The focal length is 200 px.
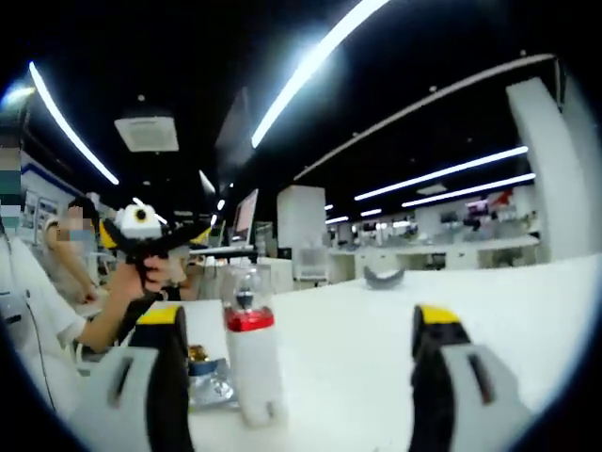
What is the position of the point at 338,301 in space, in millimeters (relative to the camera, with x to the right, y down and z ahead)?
(119, 241, 570)

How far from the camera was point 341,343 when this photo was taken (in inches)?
11.81

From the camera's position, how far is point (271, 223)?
5751 millimetres

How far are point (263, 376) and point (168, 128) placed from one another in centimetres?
296.4

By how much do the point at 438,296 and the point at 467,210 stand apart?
4.773 m

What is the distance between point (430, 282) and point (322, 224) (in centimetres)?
464.6

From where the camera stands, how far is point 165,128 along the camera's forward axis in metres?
2.006

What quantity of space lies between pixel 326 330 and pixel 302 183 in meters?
5.183

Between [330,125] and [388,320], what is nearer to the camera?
[388,320]

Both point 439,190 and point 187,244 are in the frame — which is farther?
point 439,190

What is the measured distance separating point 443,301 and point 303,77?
2088mm

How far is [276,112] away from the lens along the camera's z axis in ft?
6.969

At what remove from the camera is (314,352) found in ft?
0.896

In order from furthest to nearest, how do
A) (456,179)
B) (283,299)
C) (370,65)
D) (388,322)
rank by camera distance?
(456,179), (370,65), (283,299), (388,322)

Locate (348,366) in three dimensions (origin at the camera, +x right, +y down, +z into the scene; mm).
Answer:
(70, 203, 221)

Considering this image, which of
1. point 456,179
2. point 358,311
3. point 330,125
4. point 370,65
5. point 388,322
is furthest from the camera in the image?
point 456,179

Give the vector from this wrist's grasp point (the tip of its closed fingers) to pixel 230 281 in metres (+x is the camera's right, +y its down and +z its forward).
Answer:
(-0.060, -0.015, 0.003)

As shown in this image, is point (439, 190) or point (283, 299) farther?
point (439, 190)

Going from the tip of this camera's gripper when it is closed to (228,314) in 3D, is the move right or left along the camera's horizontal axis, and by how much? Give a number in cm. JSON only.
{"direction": "left", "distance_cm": 6.3}

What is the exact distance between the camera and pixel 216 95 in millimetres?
1943

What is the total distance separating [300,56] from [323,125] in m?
1.432

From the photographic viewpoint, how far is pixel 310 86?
2090 mm

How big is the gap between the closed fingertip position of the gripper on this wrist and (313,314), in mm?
394

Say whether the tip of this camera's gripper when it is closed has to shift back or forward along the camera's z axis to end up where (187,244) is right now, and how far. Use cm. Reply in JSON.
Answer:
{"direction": "forward", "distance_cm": 14.0}

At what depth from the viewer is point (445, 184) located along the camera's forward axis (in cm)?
407.0

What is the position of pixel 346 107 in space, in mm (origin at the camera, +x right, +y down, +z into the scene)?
(691, -1702, 2486)

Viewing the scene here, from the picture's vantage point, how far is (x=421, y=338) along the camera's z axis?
0.073 m
